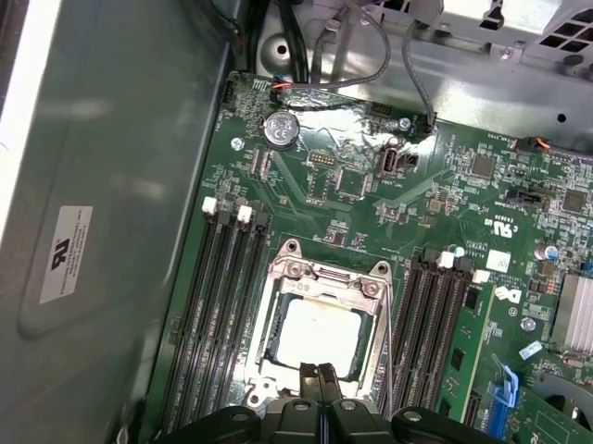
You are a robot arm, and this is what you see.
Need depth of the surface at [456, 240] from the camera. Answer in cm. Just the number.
21.8
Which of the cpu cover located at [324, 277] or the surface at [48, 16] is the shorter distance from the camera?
surface at [48, 16]
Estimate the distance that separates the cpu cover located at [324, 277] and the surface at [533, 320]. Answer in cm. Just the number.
12.7
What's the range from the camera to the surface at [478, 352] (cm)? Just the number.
18.4
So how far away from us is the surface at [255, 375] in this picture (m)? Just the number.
0.215
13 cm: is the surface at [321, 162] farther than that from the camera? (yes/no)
yes
